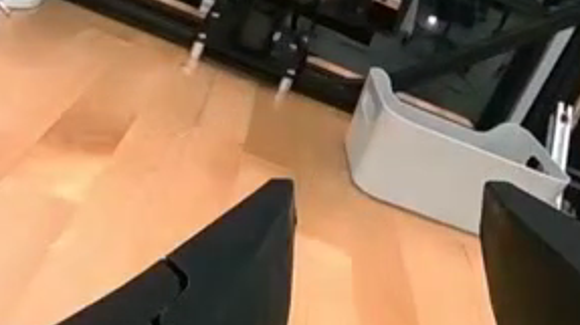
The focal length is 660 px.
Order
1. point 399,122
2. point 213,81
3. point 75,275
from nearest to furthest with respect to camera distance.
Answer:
point 75,275 < point 399,122 < point 213,81

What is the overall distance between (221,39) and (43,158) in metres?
0.339

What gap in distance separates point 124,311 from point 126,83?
56.1 centimetres

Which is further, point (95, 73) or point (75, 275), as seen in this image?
point (95, 73)

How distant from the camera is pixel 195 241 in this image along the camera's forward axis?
0.270 ft

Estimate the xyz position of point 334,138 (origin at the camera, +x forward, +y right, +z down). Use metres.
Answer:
(0.688, 0.047, -0.026)

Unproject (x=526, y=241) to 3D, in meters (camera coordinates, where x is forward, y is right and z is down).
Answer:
(0.086, 0.031, 0.010)

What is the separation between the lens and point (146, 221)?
43.2cm

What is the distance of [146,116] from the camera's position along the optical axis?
0.561m

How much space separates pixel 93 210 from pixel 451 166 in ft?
1.025

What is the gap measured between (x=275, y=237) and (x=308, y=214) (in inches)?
17.37

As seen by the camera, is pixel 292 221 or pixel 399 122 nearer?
pixel 292 221

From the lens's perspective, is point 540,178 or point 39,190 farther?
point 540,178

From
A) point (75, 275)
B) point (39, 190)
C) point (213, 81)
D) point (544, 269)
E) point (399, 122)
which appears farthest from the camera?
point (213, 81)

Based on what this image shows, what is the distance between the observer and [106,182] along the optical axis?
17.73 inches

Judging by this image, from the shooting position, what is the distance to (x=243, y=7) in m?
0.736

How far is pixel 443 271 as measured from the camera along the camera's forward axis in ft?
1.749

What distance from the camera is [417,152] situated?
0.576m

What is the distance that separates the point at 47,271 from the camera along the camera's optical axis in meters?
0.358

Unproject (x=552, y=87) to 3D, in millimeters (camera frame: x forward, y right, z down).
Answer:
(756, 312, -88)

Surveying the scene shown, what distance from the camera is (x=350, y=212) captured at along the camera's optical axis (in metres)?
0.559
